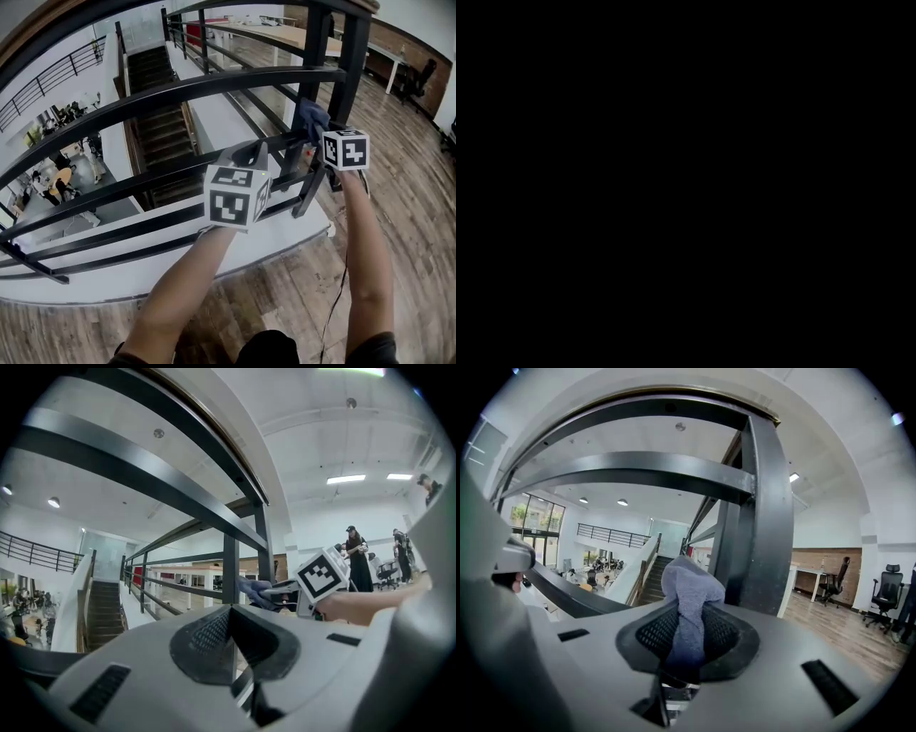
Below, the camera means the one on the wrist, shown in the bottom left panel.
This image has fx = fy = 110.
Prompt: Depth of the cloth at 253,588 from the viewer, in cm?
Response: 28.3

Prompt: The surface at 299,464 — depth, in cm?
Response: 207.1

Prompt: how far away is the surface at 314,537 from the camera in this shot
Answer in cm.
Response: 320.6

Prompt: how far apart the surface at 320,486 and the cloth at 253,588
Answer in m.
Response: 4.242

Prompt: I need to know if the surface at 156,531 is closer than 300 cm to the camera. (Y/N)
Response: N

